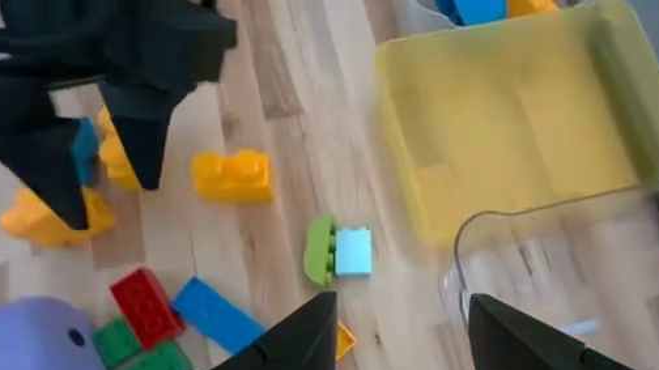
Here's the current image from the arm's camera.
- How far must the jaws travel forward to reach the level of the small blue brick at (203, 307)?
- The small blue brick at (203, 307) is 22.4 cm ahead.
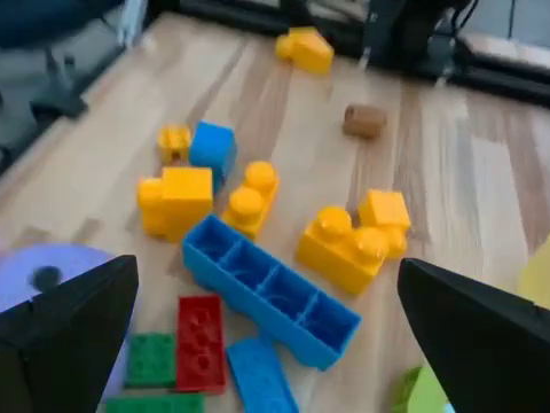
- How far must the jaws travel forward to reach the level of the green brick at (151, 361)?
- The green brick at (151, 361) is 10.0 cm ahead.
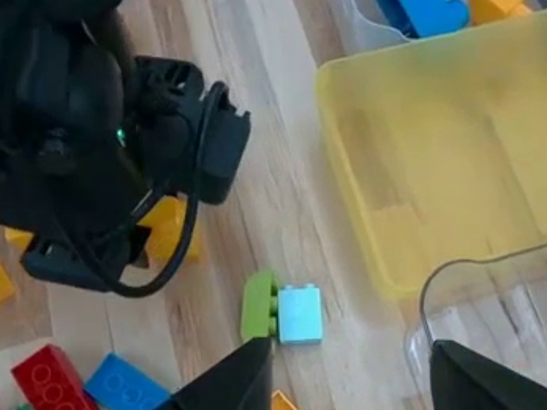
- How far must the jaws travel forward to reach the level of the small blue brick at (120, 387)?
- The small blue brick at (120, 387) is 22.0 cm ahead.
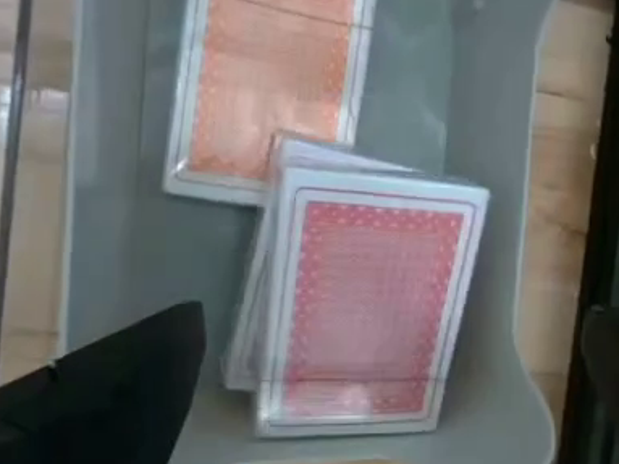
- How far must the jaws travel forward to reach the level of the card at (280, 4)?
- The card at (280, 4) is 10.5 cm ahead.
